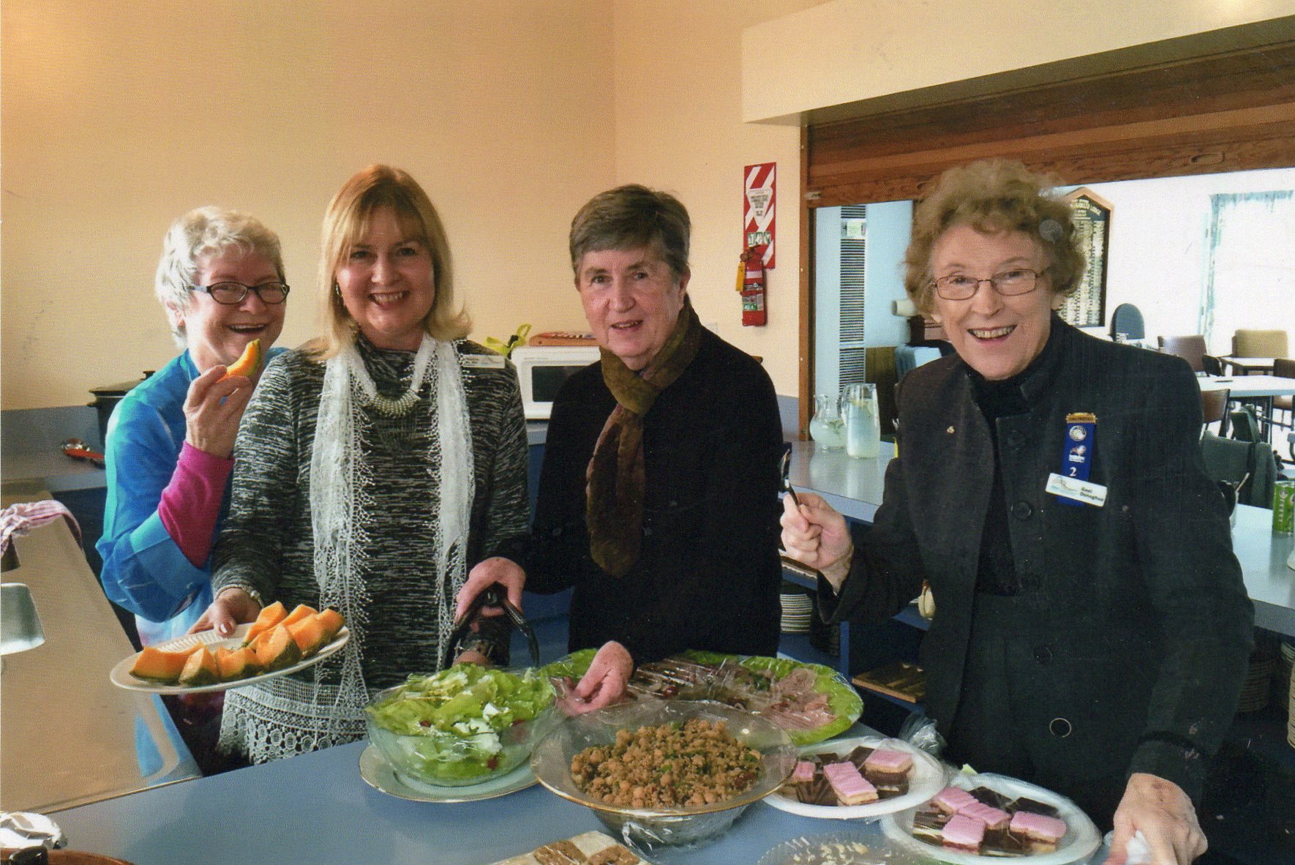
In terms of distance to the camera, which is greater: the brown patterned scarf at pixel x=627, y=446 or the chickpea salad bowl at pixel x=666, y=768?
brown patterned scarf
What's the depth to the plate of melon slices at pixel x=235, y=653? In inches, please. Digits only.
63.5
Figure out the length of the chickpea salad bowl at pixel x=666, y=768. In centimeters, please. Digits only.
28.0
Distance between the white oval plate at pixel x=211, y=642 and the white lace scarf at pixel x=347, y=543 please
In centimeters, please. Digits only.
24.8
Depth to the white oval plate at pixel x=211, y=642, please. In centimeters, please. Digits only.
171.3
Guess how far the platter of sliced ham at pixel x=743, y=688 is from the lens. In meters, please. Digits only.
1.636
